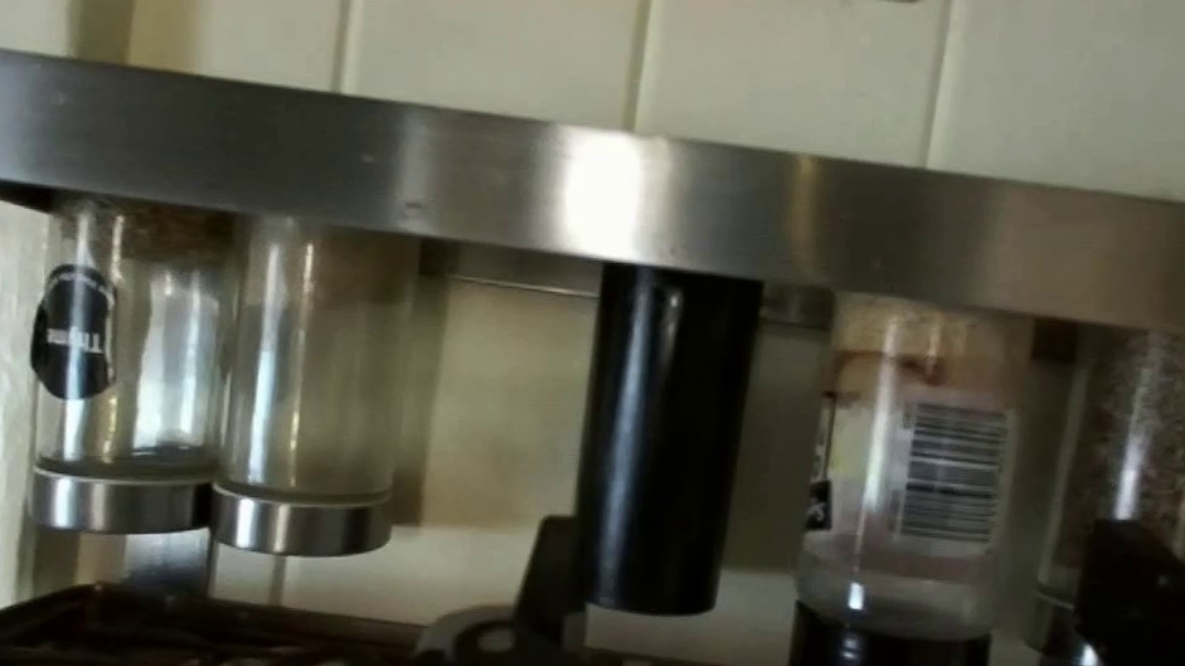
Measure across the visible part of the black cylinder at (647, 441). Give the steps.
Actual span: about 3.8 cm
Edge pixels: (583, 433), (736, 452)
Span in the image = sqrt((736 - 583)^2 + (452 - 433)^2) = 154 px
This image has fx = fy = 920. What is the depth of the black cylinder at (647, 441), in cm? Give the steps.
Distance from the camera = focal length * actual span / span in the image = 920 * 3.8 / 154 = 22.7 cm
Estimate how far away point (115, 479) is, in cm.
22.7
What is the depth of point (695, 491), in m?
0.221
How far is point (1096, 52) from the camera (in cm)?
25.9
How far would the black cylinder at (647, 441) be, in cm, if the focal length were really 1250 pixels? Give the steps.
Distance from the camera = focal length * actual span / span in the image = 1250 * 3.8 / 154 = 30.8 cm
